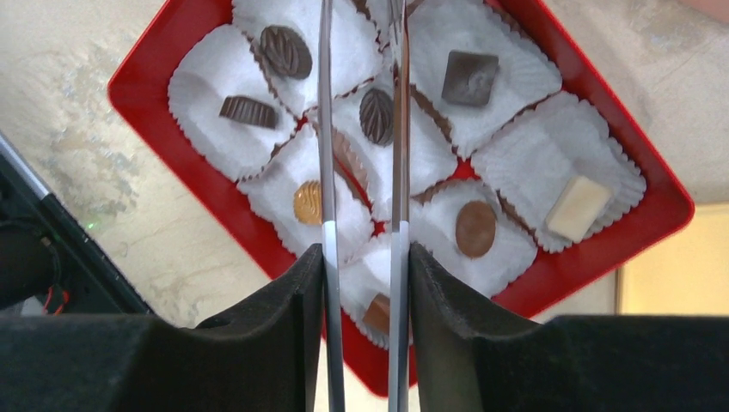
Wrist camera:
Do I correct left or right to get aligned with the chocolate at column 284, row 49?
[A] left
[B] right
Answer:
A
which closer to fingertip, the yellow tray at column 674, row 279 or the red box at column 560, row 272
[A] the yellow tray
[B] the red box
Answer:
B
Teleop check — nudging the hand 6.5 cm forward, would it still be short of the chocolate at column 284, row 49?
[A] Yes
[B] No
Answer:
A
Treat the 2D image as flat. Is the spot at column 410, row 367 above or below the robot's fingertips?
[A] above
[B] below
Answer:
B
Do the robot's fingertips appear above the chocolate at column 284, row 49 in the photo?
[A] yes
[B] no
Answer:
B
